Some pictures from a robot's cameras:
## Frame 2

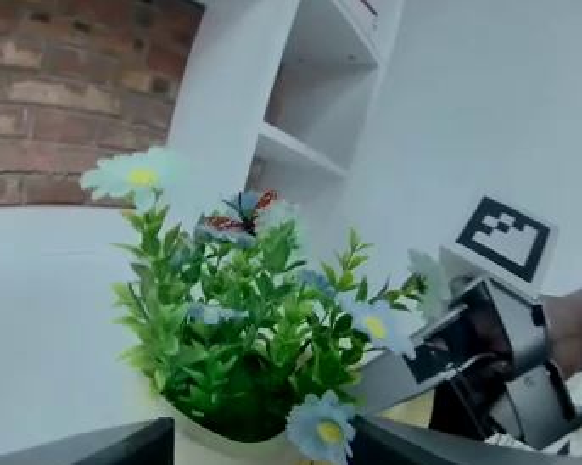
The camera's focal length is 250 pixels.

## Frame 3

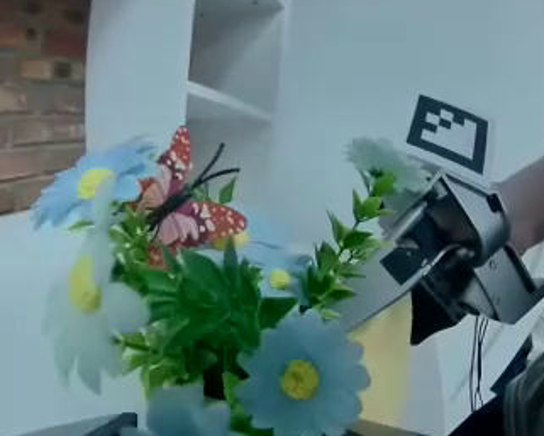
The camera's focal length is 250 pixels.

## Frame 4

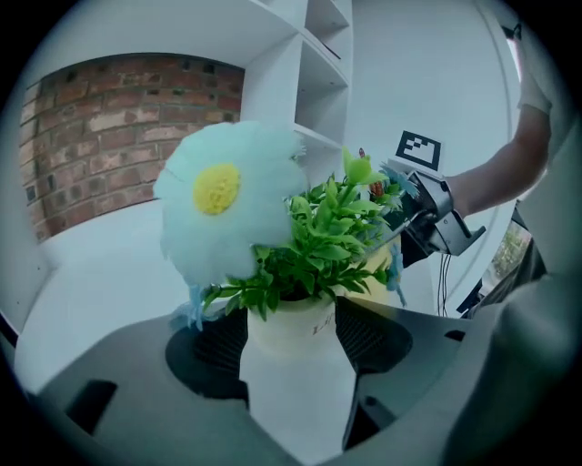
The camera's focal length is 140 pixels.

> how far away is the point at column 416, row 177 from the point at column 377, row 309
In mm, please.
They're about 147 mm apart.
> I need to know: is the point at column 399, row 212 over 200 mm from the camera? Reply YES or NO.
NO
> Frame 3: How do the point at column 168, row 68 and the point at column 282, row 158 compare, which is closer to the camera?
The point at column 168, row 68 is in front.
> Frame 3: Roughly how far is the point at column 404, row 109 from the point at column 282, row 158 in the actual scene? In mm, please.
Somewhere around 252 mm.
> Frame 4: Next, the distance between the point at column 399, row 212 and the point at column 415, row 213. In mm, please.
Approximately 21 mm.
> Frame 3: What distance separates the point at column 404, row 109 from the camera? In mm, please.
Maybe 465 mm.
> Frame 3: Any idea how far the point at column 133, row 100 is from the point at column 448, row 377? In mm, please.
About 539 mm.
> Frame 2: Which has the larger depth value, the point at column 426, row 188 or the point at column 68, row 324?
The point at column 426, row 188 lies farther out.
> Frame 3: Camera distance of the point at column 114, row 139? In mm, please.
Roughly 365 mm.
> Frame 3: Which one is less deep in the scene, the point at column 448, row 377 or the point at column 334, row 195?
Pretty sure it's the point at column 448, row 377.
